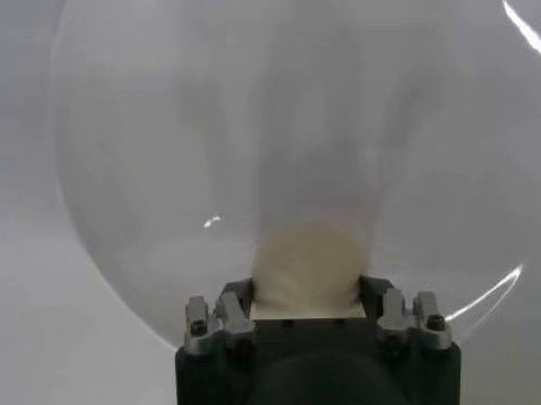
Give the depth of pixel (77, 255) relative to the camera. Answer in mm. 245 millimetres
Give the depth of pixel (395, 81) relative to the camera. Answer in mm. 230 millimetres
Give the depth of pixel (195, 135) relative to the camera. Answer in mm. 229 millimetres
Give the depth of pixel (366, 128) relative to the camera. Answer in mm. 234 millimetres
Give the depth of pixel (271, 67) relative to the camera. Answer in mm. 228 millimetres
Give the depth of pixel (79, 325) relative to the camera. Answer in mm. 251 millimetres
